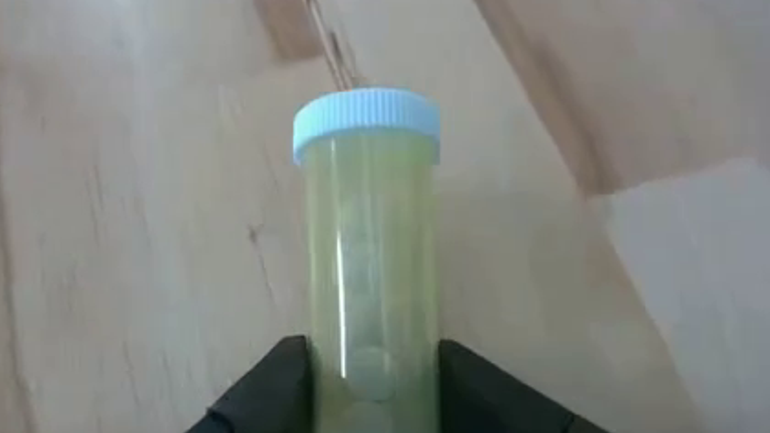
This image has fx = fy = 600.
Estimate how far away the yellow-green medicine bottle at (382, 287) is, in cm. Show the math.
Physical size ~ 2.1 cm
Opposite edges: (310, 288), (435, 287)
Size in the image = sqrt((435 - 310)**2 + (288 - 287)**2) = 125 px
Distance = focal length * physical size / size in the image = 600 * 2.1 / 125 = 10.1 cm
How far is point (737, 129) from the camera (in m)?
0.139
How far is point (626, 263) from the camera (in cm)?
12.4
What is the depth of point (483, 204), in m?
0.131
